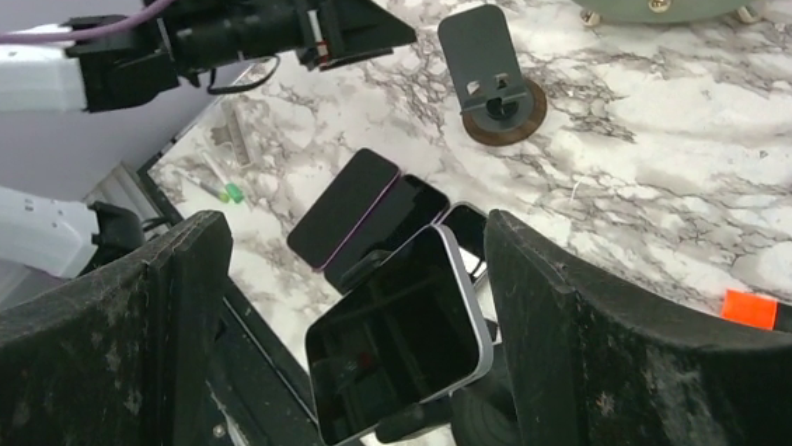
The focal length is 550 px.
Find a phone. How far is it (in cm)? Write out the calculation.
Location: (404, 340)
Endpoints: (360, 283), (420, 403)
Size in the image = sqrt((420 - 360)^2 + (403 - 283)^2) = 134 px
True size ≈ 6.9 cm
Depth = focal length * true size / size in the image = 550 * 6.9 / 134 = 28.3 cm
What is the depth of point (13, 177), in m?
0.77
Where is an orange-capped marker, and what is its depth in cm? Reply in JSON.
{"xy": [746, 309], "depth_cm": 40.3}
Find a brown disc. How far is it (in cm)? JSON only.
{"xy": [494, 139], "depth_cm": 59.5}
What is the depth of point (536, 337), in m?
0.10
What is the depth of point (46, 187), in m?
0.80
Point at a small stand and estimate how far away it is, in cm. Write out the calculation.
Location: (503, 105)
Endpoints: (472, 9), (514, 142)
Size in the image = sqrt((514 - 472)^2 + (142 - 9)^2) = 139 px
True size ≈ 15.0 cm
Depth = focal length * true size / size in the image = 550 * 15.0 / 139 = 59.4 cm
